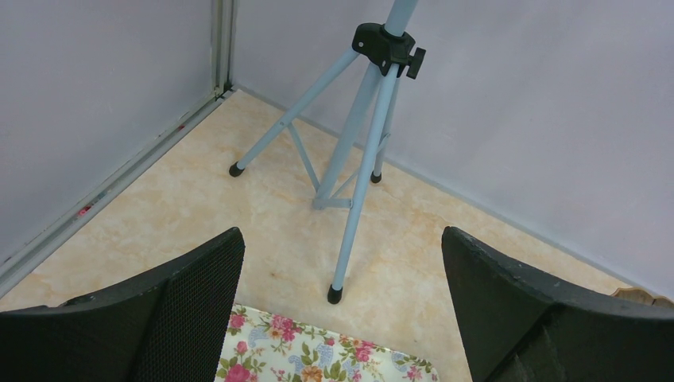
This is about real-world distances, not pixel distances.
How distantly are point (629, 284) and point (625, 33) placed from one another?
50.1 cm

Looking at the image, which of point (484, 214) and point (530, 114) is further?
point (484, 214)

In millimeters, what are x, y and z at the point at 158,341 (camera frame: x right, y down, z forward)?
(-44, 35, 80)

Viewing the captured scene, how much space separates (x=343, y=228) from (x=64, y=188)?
1.285 ft

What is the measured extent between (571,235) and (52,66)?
864 mm

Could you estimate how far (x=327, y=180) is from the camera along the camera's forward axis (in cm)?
49.1

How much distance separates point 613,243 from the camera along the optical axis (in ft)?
2.175

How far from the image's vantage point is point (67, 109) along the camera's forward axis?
1.334 ft

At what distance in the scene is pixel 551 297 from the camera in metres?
0.075

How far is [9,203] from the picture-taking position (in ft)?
1.282

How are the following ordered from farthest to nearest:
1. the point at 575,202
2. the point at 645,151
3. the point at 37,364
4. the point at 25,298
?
the point at 575,202 > the point at 645,151 > the point at 25,298 > the point at 37,364

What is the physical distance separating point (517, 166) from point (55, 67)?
0.688m

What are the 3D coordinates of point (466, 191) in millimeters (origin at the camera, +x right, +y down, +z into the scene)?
(250, 0, 690)

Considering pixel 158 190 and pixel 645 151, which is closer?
pixel 158 190

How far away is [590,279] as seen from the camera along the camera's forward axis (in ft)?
2.116

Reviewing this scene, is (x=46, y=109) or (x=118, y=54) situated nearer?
(x=46, y=109)

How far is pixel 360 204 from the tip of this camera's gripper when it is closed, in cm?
24.1

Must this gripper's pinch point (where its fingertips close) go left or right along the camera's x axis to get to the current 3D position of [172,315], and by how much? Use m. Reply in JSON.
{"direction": "left", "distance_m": 0.043}

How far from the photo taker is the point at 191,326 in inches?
3.84

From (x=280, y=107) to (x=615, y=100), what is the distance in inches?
22.05

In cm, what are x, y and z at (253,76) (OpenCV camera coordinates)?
(-17.7, -22.8, 67.8)

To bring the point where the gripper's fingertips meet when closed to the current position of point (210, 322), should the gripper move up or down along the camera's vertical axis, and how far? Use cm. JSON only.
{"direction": "down", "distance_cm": 2.3}

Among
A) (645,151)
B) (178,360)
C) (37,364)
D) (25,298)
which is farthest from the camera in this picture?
(645,151)

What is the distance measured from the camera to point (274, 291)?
0.453 metres

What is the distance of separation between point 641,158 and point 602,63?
183 mm

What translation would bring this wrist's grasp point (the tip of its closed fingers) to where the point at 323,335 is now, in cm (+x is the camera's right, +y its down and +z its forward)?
(-2.4, 16.2, 28.3)

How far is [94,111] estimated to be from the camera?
44.5 cm
